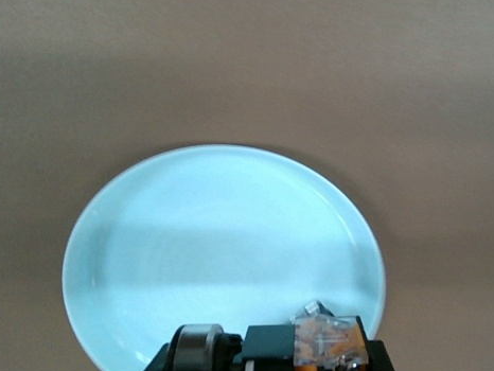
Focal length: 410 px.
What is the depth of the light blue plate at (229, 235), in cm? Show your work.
Physical span: about 17.0 cm
Edge pixels: (63, 286), (366, 223)
Apparent span = sqrt((366 - 63)^2 + (286 - 223)^2) = 309 px
Distance = focal length * physical span / apparent span = 410 * 17.0 / 309 = 22.6 cm
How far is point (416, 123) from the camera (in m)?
0.23
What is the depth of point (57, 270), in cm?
24.1
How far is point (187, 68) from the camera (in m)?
0.21
